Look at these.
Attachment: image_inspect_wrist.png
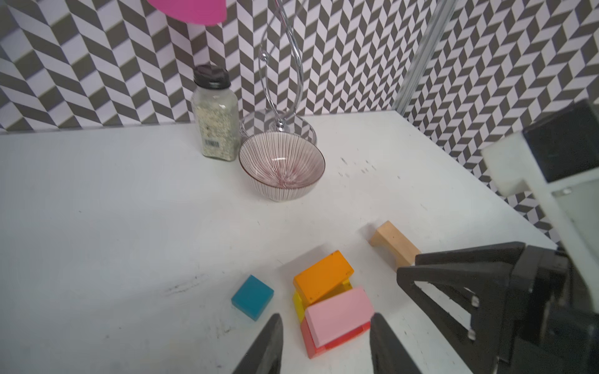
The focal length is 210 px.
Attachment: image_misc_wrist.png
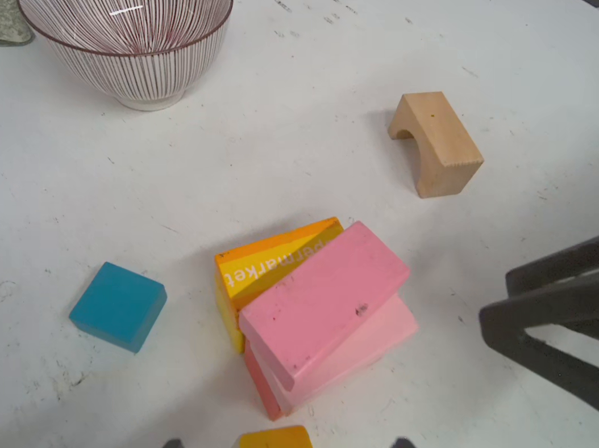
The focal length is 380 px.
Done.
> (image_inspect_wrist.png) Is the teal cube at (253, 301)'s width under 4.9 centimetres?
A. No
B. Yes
B. Yes
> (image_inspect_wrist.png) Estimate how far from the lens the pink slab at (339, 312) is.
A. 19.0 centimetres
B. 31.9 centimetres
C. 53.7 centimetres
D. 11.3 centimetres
A. 19.0 centimetres
